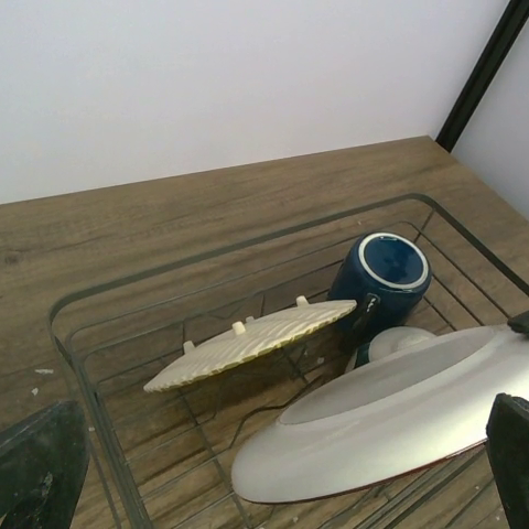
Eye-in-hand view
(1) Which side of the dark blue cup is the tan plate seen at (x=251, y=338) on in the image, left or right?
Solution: Left
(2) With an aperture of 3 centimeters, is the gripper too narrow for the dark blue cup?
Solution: Yes
